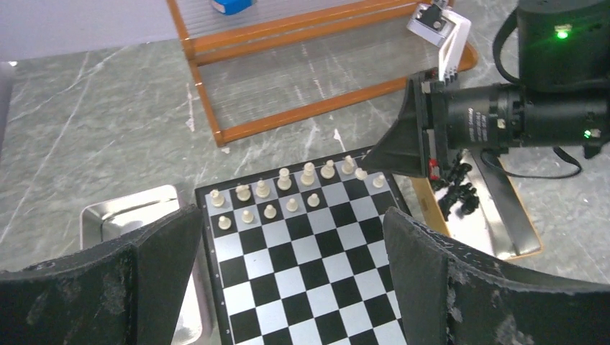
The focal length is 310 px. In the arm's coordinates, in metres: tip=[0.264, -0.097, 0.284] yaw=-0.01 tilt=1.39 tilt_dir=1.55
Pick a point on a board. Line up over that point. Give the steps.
Board: pixel (303, 287)
Where the gripper would land: (285, 290)
Offset right in the image ≈ 0.023 m
Offset up in the image ≈ 0.004 m
Image right, in the arm's axes = (cos(yaw), sin(yaw)) = (cos(-0.01), sin(-0.01)) = (1.000, -0.010)
Image up, in the arm's axes = (-sin(yaw), cos(yaw)) = (0.010, 1.000)
Move = offset right * image right + offset up * image up = 0.023 * (1.000, -0.010) + 0.004 * (0.010, 1.000) = (0.023, 0.004) m
New position = tip + move = (0.264, -0.097) + (0.023, 0.004) = (0.287, -0.093) m
Length of the move = sqrt(0.023^2 + 0.004^2) = 0.023 m
Lined up before moving (within 0.02 m)? 0.023 >= 0.02, so no
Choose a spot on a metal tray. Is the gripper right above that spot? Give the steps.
Metal tray: pixel (113, 217)
Where the gripper would land: (285, 290)
Offset right in the image ≈ -0.234 m
Offset up in the image ≈ 0.089 m
Image right, in the arm's axes = (cos(yaw), sin(yaw)) = (cos(-0.01), sin(-0.01)) = (1.000, -0.010)
Image up, in the arm's axes = (-sin(yaw), cos(yaw)) = (0.010, 1.000)
Move = offset right * image right + offset up * image up = -0.234 * (1.000, -0.010) + 0.089 * (0.010, 1.000) = (-0.233, 0.091) m
New position = tip + move = (0.264, -0.097) + (-0.233, 0.091) = (0.031, -0.006) m
Length of the move = sqrt((-0.233)^2 + 0.091^2) = 0.250 m
Lined up (within 0.02 m)? 0.250 >= 0.02, so no
